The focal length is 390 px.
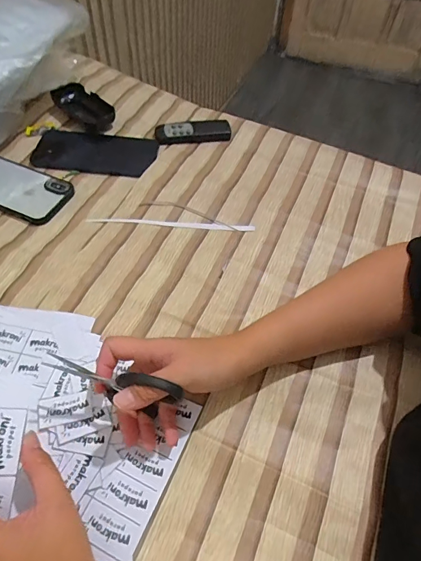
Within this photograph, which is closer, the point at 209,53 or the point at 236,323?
the point at 236,323

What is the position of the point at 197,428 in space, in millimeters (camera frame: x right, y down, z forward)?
(-12, 133, 348)

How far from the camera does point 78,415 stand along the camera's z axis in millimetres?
340

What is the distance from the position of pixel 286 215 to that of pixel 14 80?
0.393 m

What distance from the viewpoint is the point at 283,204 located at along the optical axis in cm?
51.2

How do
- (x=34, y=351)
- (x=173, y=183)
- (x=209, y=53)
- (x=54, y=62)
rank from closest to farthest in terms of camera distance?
1. (x=34, y=351)
2. (x=173, y=183)
3. (x=54, y=62)
4. (x=209, y=53)

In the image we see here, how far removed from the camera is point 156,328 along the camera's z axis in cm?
40.3

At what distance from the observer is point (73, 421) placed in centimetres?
33.7

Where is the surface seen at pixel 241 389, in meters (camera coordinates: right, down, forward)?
(0.029, 0.102, 0.363)

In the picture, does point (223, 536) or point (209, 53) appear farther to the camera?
point (209, 53)

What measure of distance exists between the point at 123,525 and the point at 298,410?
0.175 meters

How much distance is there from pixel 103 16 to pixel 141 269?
855mm

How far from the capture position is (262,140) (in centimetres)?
59.6

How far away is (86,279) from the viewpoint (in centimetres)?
42.6

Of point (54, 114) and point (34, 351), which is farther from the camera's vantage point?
point (54, 114)

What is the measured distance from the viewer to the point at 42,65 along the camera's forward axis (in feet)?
1.906

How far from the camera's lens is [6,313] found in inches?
15.75

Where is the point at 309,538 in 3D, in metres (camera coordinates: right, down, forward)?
(0.078, 0.204, 0.306)

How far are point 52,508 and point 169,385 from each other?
0.110m

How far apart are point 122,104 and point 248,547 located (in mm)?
591

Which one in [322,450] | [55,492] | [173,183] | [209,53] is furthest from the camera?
[209,53]

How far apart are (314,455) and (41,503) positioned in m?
0.220

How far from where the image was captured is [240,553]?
297 millimetres
